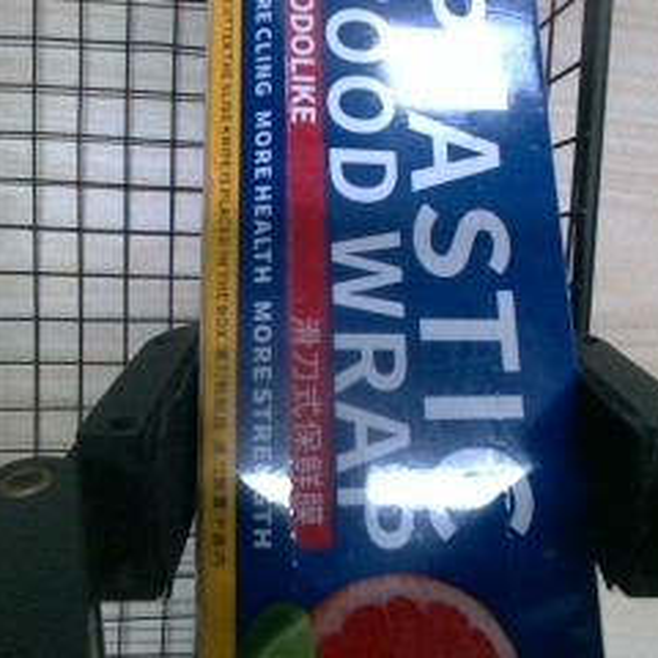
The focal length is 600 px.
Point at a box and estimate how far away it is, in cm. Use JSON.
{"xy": [396, 525], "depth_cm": 6.4}
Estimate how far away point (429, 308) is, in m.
0.07
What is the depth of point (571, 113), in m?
0.18
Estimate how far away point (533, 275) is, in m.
0.07
